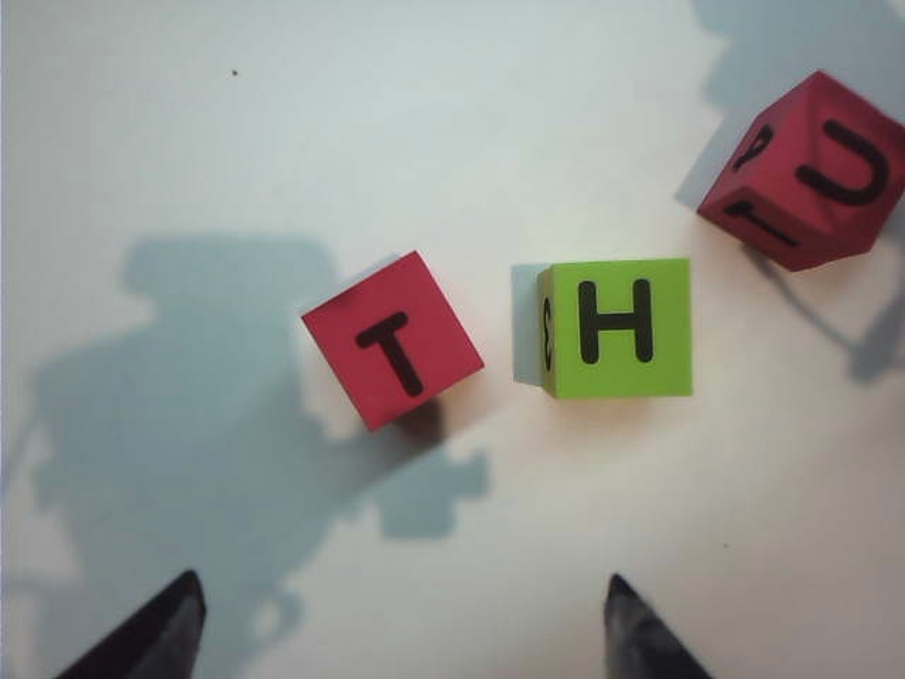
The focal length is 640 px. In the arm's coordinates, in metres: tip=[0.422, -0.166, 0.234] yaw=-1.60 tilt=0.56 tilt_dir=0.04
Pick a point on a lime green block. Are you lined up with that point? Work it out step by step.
Lime green block: at (614, 317)
Spot straight below the gripper: (461, 449)
Offset right in the picture: about 0.057 m
Offset up in the picture: about 0.056 m
Picture right, in the arm's axes = (cos(yaw), sin(yaw)) = (cos(-1.60), sin(-1.60)) = (-0.029, -1.000)
Picture up, in the arm's axes = (-sin(yaw), cos(yaw)) = (1.000, -0.029)
Move = offset right * picture right + offset up * picture up = 0.057 * (-0.029, -1.000) + 0.056 * (1.000, -0.029) = (0.054, -0.059) m
New position = tip + move = (0.422, -0.166) + (0.054, -0.059) = (0.476, -0.225) m
Length of the move = sqrt(0.054^2 + (-0.059)^2) = 0.080 m
Lined up (within 0.02 m)? 0.080 >= 0.02, so no
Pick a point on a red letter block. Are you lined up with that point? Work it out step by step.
Red letter block: at (809, 190)
Spot straight below the gripper: (461, 449)
Offset right in the picture: about 0.127 m
Offset up in the picture: about 0.105 m
Picture right, in the arm's axes = (cos(yaw), sin(yaw)) = (cos(-1.60), sin(-1.60)) = (-0.029, -1.000)
Picture up, in the arm's axes = (-sin(yaw), cos(yaw)) = (1.000, -0.029)
Move = offset right * picture right + offset up * picture up = 0.127 * (-0.029, -1.000) + 0.105 * (1.000, -0.029) = (0.101, -0.130) m
New position = tip + move = (0.422, -0.166) + (0.101, -0.130) = (0.523, -0.296) m
Length of the move = sqrt(0.101^2 + (-0.130)^2) = 0.165 m
Lined up (within 0.02 m)? 0.165 >= 0.02, so no
